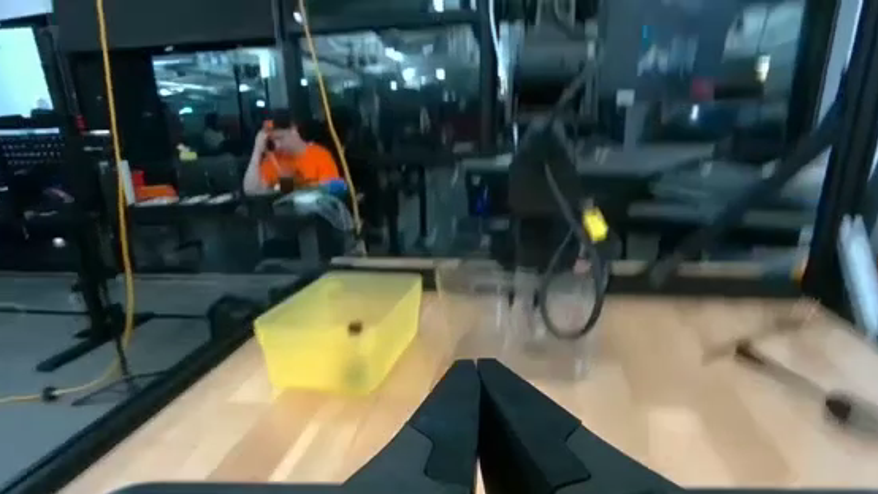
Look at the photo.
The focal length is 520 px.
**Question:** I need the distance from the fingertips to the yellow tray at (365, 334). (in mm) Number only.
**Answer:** 370

